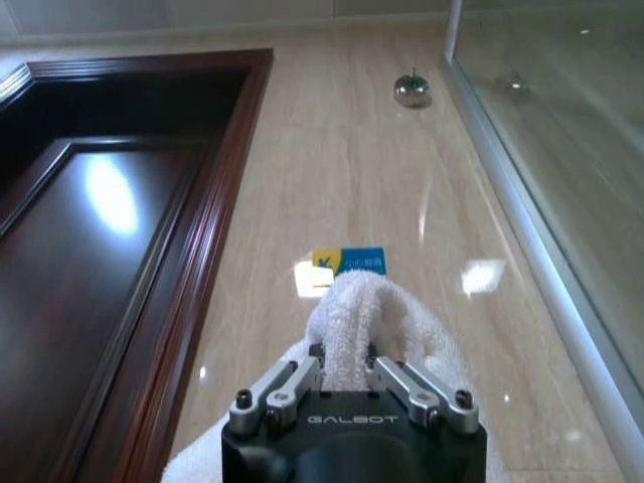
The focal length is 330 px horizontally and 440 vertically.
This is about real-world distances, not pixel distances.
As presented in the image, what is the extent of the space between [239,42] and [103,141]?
0.52m

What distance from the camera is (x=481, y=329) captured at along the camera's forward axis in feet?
1.54

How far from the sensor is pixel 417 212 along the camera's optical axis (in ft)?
1.99

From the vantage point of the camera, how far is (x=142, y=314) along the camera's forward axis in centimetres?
63.4

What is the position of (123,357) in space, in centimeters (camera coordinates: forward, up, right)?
(58.3, -15.2, -35.8)

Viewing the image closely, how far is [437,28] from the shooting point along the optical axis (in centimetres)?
114.7

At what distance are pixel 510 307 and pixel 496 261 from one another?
6.9 centimetres

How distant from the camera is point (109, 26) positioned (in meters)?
1.25

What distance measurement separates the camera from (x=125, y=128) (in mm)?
1084

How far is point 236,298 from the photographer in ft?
1.70

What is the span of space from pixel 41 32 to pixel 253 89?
39.19 inches

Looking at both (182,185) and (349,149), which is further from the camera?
(182,185)

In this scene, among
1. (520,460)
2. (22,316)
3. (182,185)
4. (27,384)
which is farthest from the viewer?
(182,185)

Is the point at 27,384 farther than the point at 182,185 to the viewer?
No

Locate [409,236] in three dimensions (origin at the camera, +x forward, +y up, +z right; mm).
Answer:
(572, 10, 149)

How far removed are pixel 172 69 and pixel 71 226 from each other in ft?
1.53

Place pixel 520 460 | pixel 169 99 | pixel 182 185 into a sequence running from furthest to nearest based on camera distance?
pixel 169 99 → pixel 182 185 → pixel 520 460

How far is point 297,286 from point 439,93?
2.004ft

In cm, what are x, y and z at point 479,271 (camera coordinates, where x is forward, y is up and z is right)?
(52.4, -3.2, 25.0)

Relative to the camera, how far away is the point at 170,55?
3.557ft

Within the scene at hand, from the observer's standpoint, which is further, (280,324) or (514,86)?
(514,86)

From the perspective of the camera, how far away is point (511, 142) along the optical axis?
2.079 ft

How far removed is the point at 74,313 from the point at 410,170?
708 millimetres
